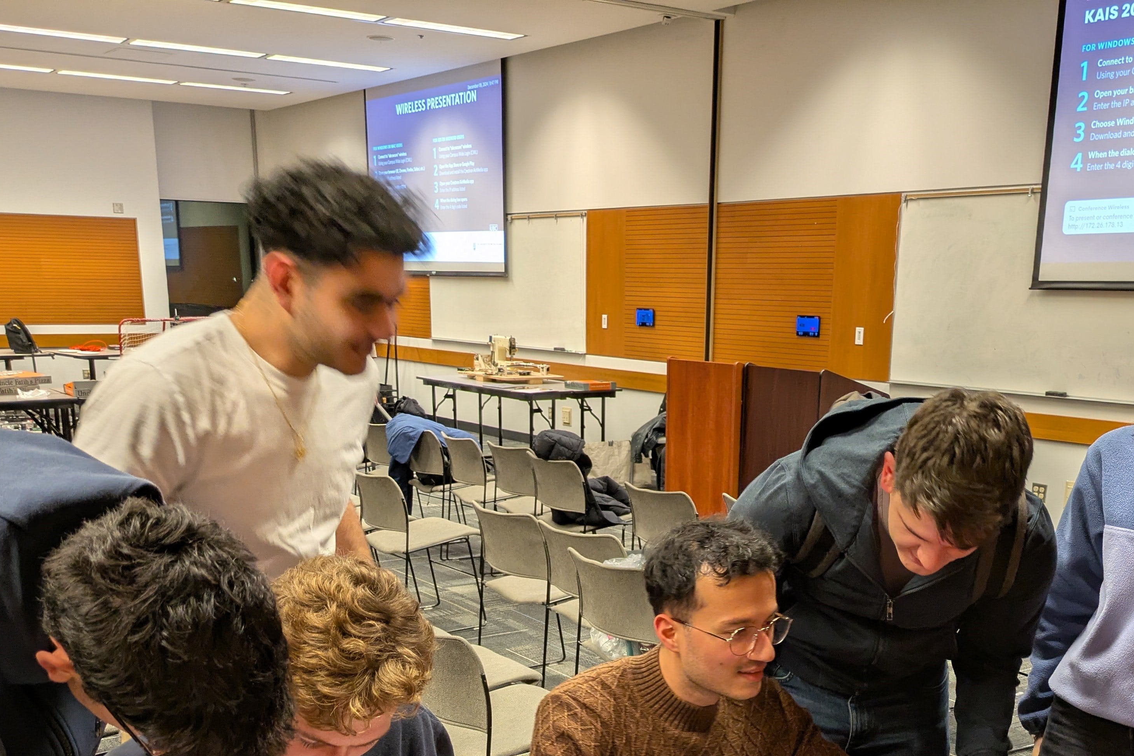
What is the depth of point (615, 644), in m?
3.439
